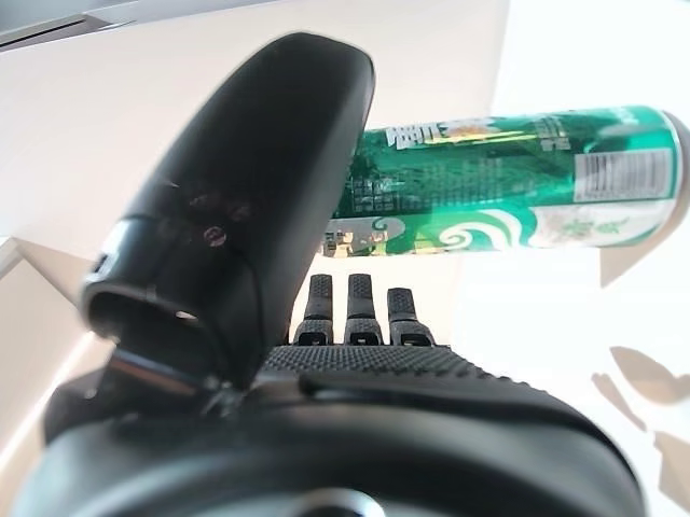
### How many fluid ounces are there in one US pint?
There are 16 US fluid ounces in one US pint.

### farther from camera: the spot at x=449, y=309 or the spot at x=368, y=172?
The spot at x=449, y=309

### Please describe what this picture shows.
A black robotic hand is positioned beside a green drink can lying on its side on a pale, brightly lit surface.

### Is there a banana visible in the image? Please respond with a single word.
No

